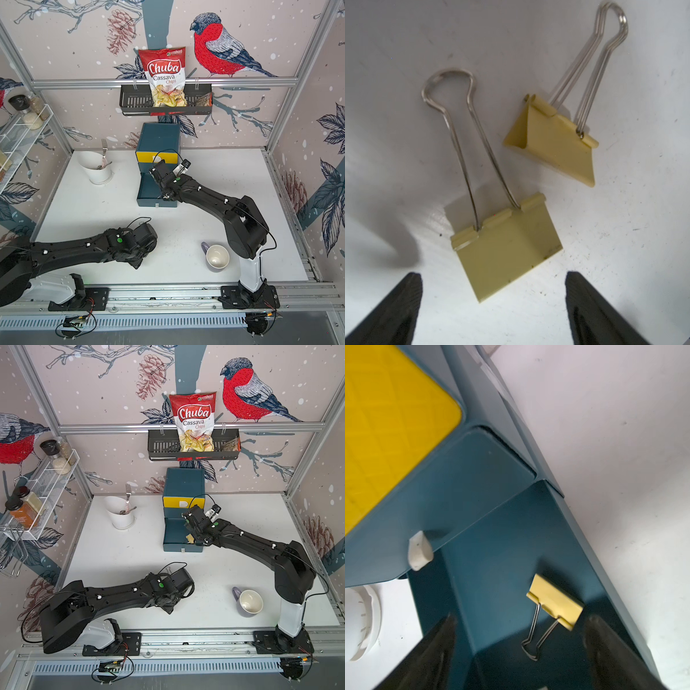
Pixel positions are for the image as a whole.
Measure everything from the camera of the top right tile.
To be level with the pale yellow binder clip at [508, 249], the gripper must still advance 0.7 cm.
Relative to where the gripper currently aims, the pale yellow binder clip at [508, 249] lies 0.7 cm right and 1.1 cm up.
